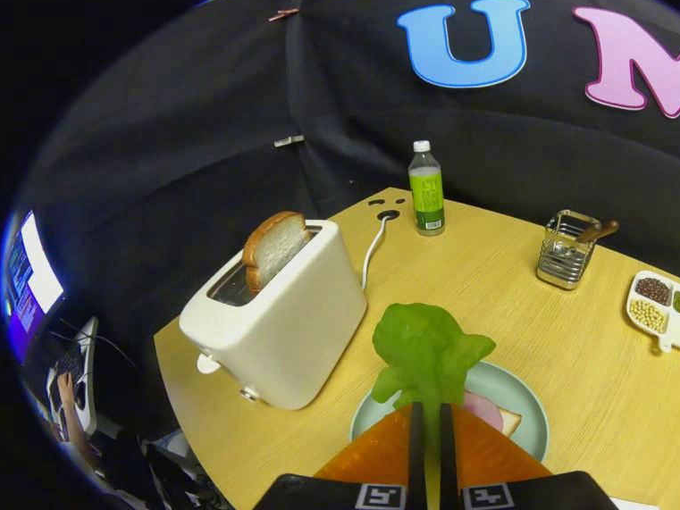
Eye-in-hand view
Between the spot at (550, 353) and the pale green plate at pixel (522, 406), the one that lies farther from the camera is the spot at (550, 353).
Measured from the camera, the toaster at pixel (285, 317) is 29 cm away.
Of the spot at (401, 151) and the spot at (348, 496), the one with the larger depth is the spot at (401, 151).
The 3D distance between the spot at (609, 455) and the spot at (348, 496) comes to 30 cm.
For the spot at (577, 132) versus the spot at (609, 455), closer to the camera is the spot at (609, 455).
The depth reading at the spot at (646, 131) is 23 cm.
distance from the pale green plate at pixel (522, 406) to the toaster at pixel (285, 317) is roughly 26 cm
